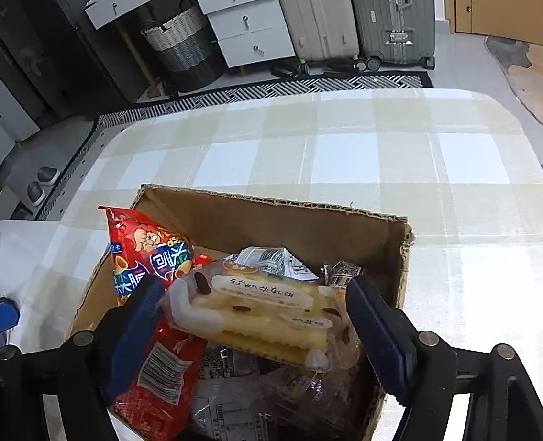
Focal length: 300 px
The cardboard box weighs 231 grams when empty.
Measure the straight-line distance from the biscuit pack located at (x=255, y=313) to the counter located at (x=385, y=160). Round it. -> ~10 inches
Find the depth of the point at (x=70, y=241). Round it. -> ~15 inches
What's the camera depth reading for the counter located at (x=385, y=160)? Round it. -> ~12 inches
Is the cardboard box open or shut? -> The cardboard box is open at the top.
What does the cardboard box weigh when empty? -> 231 grams
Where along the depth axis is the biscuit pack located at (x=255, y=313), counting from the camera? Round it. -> ~5 inches
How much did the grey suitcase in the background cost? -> I can't tell from the photo.
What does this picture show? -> A black gripper is reaching into a cardboard box of packaged items on a table with a pale checked surface, with suitcases and drawers in the background.
